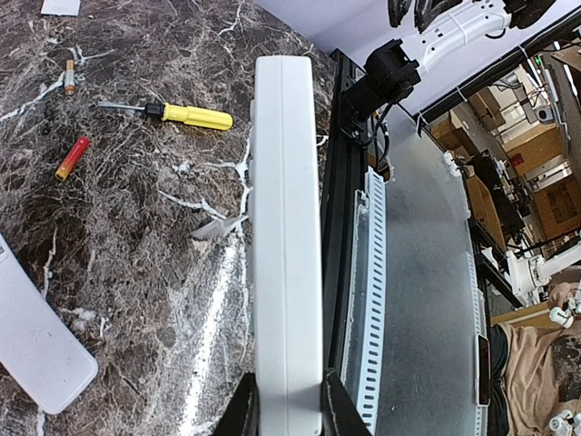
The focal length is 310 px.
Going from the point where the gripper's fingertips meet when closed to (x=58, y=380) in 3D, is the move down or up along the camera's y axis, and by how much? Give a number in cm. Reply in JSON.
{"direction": "down", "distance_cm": 4.8}

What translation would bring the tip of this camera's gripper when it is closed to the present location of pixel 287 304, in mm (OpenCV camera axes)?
(-1, -30, -9)

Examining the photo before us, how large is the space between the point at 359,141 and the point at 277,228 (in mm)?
445

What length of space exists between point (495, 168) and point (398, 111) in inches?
113.71

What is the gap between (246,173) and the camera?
332 mm

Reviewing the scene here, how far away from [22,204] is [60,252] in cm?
5.0

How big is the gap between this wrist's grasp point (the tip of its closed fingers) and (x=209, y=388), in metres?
0.16

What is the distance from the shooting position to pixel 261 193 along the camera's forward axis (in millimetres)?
89

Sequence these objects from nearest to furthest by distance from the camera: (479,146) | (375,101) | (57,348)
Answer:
(57,348) → (375,101) → (479,146)

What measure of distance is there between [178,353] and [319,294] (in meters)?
0.18

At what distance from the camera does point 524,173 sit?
365.7 cm

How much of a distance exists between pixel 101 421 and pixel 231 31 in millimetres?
515

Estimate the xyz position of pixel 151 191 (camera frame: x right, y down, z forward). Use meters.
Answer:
(-0.116, -0.025, 0.257)

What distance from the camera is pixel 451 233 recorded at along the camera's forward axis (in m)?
0.62

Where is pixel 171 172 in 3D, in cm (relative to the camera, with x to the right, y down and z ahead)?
(-10.4, -4.4, 27.6)

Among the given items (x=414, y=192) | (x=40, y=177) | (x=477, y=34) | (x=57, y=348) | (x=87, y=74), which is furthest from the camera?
(x=414, y=192)

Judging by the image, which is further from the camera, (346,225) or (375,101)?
(375,101)

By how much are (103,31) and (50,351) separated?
1.123ft

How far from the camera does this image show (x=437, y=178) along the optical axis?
0.68 m

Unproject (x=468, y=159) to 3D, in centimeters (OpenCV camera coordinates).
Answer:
(210.6, -67.6, 305.4)

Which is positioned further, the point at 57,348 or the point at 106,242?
the point at 106,242

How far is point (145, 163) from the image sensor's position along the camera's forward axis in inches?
10.34

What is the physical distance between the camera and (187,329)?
230 mm

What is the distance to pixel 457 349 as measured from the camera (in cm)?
46.7

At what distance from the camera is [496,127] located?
388.6cm

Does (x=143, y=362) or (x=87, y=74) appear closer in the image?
(x=143, y=362)

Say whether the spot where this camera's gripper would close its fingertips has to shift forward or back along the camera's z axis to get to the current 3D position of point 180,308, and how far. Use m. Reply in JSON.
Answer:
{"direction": "forward", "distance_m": 0.142}
